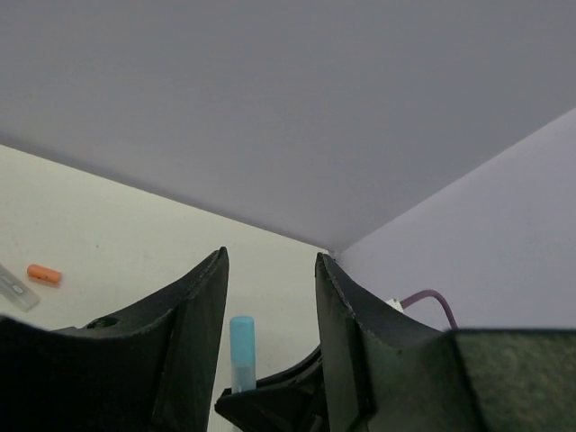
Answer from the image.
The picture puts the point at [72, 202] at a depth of 0.59 meters.
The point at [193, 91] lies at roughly 0.55 meters from the camera.
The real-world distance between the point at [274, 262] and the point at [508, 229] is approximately 0.51 meters.
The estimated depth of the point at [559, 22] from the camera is 0.54 meters.
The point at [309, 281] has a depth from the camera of 0.90 meters.
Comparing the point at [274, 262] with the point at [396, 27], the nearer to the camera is the point at [396, 27].
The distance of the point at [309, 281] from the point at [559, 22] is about 0.69 meters.
